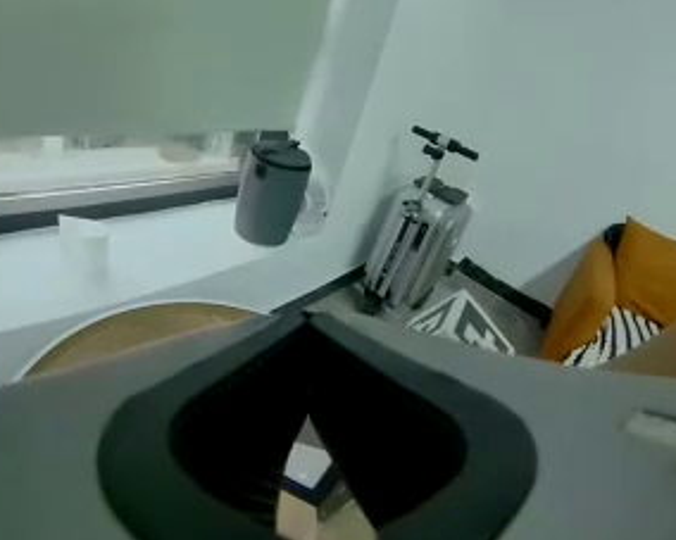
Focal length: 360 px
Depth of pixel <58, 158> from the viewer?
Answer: 0.83 m
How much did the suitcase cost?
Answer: Can't tell from the photo.
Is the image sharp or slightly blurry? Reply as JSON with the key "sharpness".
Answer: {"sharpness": "slightly blurry"}
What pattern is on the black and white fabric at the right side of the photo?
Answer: It has black and white zebra-like stripes.
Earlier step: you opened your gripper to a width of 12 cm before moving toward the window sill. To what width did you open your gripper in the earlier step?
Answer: I opened my gripper to 12 cm.
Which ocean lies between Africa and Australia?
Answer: The Indian Ocean lies between Africa and Australia.
